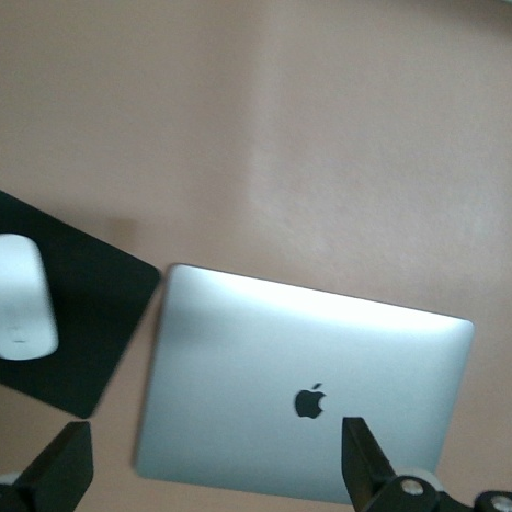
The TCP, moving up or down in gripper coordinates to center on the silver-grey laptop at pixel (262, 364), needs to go 5 centimetres down.
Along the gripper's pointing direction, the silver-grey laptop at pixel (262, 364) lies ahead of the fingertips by 24 centimetres.
